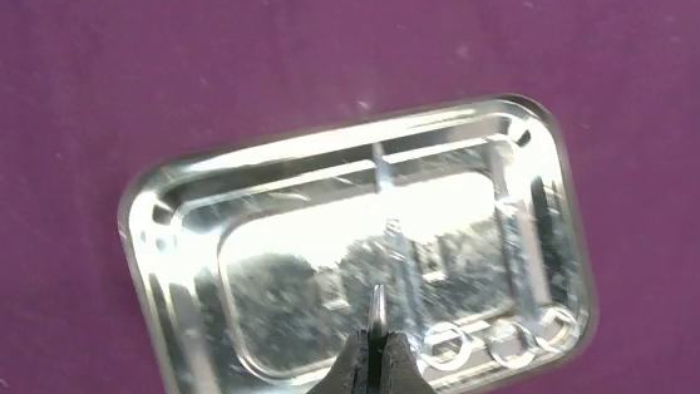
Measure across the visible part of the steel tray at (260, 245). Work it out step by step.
Actual span ~ 25.3 cm
Edges: (144, 312), (577, 225)
Apparent span = sqrt((577 - 144)**2 + (312 - 225)**2) = 442 px
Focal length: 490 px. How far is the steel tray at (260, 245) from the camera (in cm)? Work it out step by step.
Depth = focal length * actual span / apparent span = 490 * 25.3 / 442 = 28.0 cm
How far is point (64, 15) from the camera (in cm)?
24.0
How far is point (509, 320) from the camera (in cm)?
29.7
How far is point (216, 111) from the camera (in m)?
0.258
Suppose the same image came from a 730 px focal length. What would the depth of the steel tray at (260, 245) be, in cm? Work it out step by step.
Depth = focal length * actual span / apparent span = 730 * 25.3 / 442 = 41.8 cm
